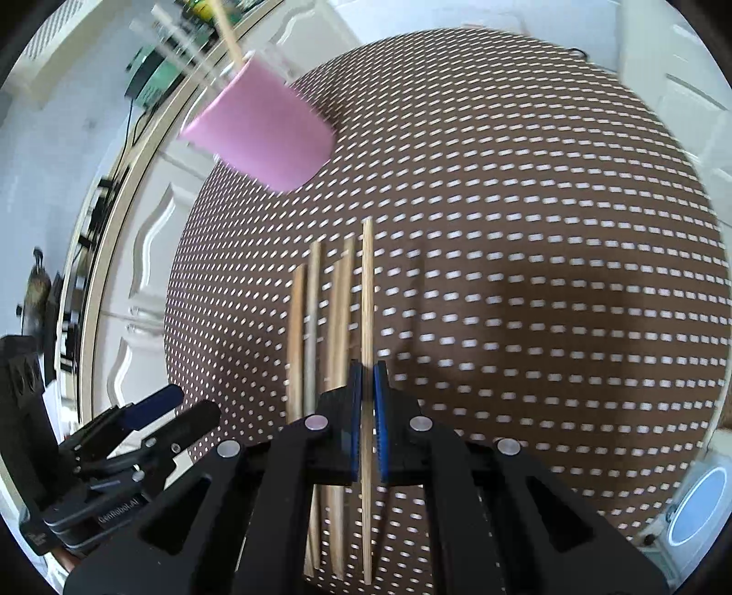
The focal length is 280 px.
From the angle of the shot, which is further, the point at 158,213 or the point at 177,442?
the point at 158,213

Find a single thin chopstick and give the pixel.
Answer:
[367,283]

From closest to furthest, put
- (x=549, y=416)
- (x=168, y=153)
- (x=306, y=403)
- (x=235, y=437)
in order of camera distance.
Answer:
(x=549, y=416), (x=306, y=403), (x=235, y=437), (x=168, y=153)

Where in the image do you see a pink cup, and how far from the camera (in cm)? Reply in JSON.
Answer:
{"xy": [260, 133], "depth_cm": 16.2}

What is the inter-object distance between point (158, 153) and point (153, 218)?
15.7 centimetres

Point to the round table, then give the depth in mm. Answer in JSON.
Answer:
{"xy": [550, 229], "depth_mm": 126}

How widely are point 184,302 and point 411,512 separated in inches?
12.08

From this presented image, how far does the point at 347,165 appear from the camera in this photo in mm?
199

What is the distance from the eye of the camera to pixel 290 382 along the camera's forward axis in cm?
17.8

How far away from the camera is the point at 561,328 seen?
115 mm

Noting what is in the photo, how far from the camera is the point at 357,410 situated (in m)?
0.085

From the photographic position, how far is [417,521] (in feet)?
0.406

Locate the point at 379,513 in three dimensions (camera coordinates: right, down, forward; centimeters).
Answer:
(0.9, 13.0, 13.3)

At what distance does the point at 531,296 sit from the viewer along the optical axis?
0.125 meters

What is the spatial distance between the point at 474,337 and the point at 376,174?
129 millimetres

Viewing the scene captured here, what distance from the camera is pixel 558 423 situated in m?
0.105

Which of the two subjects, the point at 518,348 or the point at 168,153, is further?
the point at 168,153

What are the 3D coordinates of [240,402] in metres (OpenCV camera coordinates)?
(-0.102, 0.084, 0.202)

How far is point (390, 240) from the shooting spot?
16.9 centimetres

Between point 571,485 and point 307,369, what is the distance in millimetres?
174
